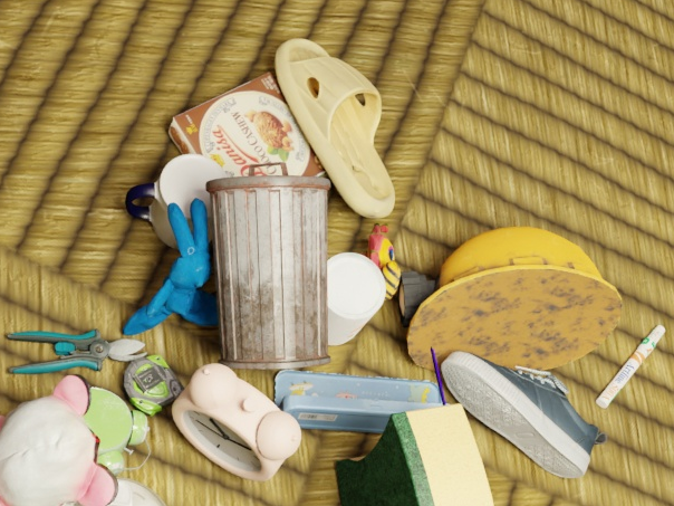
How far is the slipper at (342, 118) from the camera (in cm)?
124.3
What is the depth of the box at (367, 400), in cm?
120.3
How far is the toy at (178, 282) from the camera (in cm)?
112.5
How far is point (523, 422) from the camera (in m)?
1.20
